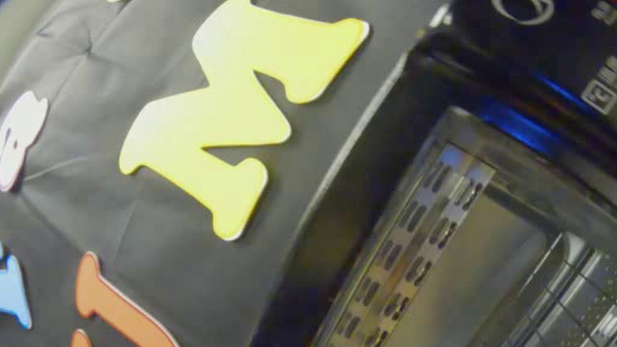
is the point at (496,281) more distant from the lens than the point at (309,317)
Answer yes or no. yes
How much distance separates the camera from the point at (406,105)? 76 millimetres
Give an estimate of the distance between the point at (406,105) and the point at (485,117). 17 millimetres
